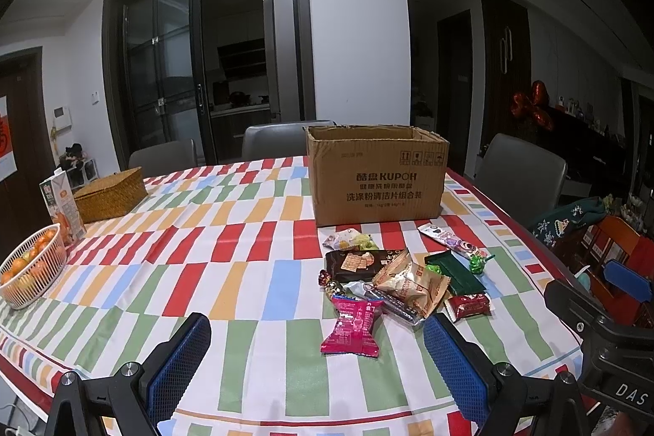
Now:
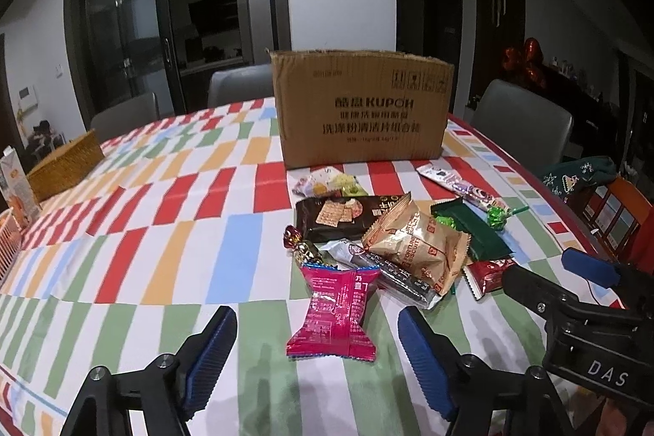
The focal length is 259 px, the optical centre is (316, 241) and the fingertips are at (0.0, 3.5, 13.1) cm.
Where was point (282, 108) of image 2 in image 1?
[317, 180]
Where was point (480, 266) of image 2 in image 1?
[456, 299]
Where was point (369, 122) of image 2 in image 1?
[381, 191]
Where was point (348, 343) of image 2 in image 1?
[361, 344]
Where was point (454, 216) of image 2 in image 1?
[441, 264]
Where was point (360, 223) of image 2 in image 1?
[372, 269]
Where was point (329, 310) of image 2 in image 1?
[350, 322]
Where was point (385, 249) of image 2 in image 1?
[387, 287]
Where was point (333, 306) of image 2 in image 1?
[352, 320]
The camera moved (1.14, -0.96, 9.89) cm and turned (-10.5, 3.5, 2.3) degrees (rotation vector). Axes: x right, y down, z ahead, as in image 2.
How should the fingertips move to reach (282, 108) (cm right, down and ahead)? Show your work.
Match in image 1: (317, 180)
Lens distortion: too large to triangulate
Depth ~ 27.1 cm
Right of the camera ~ -3.9 cm
Down from the camera ~ -15.5 cm
Offset = (right, down, depth) - fingertips = (-3.9, -15.5, 27.1) - (0.0, 3.5, 13.1) = (-3.9, -19.0, 14.0) cm
Would the fingertips close on that exact spot? no
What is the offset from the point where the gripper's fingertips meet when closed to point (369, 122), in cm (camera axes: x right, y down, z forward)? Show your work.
Match in image 1: (381, 191)
Lens distortion: too large to triangulate
Depth ~ 29.5 cm
Right of the camera ~ 6.5 cm
Down from the camera ~ -15.0 cm
Offset = (right, down, depth) - fingertips = (6.5, -15.0, 29.5) - (0.0, 3.5, 13.1) = (6.5, -18.5, 16.4) cm
Would the fingertips close on that exact spot? no
